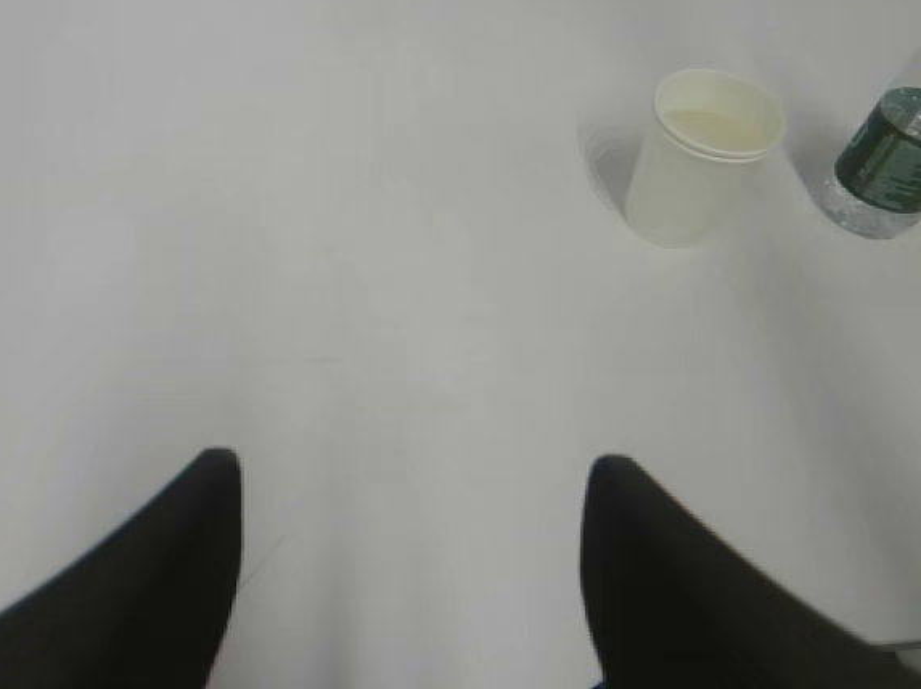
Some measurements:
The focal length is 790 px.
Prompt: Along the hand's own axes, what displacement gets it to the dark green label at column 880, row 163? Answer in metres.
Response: right: 0.270; down: 0.032; forward: 0.356

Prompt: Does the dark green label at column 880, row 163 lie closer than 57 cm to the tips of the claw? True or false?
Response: true

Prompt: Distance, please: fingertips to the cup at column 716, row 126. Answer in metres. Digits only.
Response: 0.399

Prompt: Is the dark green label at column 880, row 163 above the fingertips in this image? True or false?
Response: true

